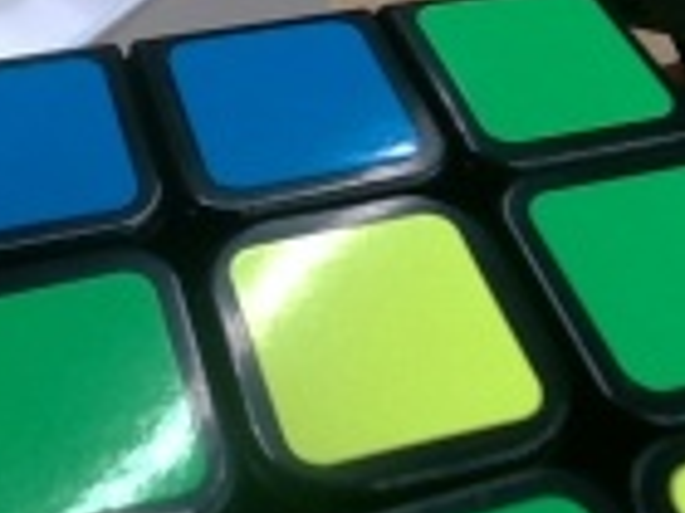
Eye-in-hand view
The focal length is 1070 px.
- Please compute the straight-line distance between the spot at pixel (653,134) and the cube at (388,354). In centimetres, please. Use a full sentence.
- The straight-line distance between the spot at pixel (653,134) and the cube at (388,354) is 3.1 cm.
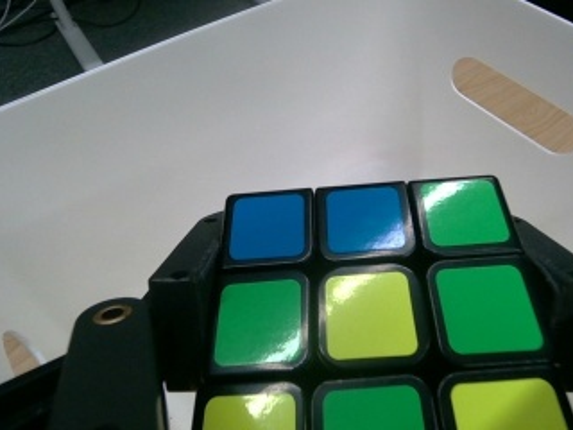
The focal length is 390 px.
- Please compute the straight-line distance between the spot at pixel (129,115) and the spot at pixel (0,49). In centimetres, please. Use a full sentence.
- The straight-line distance between the spot at pixel (129,115) and the spot at pixel (0,49) is 172.6 cm.
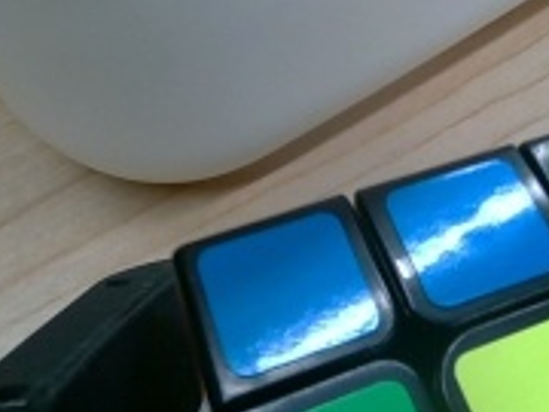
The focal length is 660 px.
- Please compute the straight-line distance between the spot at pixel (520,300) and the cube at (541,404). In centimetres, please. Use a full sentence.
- The straight-line distance between the spot at pixel (520,300) and the cube at (541,404) is 0.9 cm.
